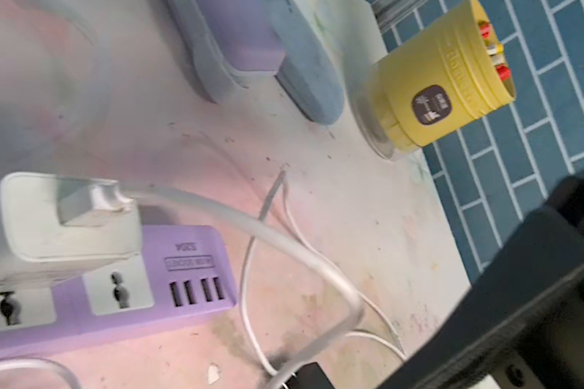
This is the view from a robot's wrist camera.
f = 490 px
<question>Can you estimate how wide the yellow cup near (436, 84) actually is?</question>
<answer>10.3 centimeters.</answer>
